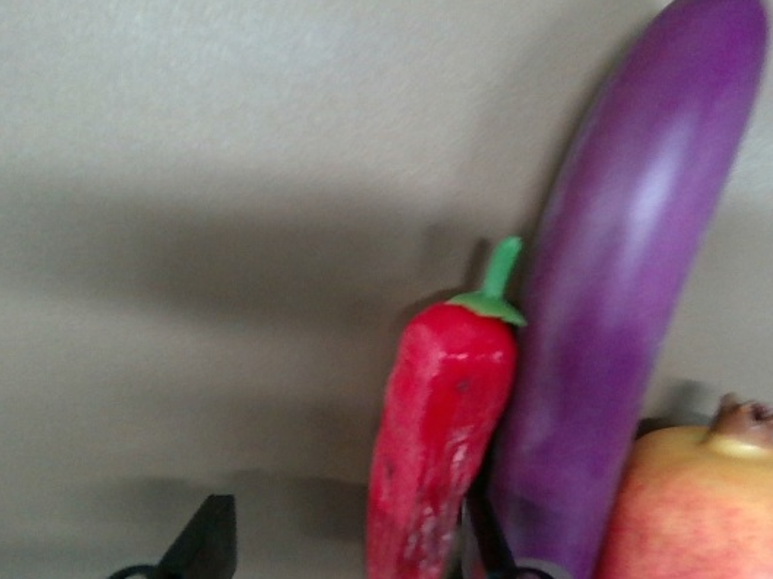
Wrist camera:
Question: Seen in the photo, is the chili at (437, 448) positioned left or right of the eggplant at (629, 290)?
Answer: left

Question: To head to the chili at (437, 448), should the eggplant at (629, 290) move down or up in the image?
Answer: down

